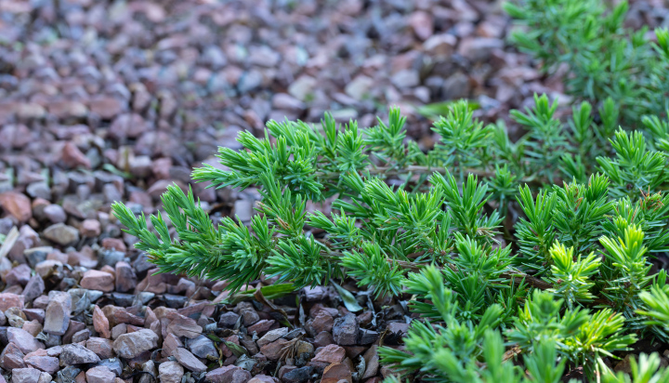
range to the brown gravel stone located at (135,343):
42.8 cm
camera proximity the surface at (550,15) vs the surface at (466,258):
the surface at (466,258)
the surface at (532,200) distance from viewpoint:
38.2 cm
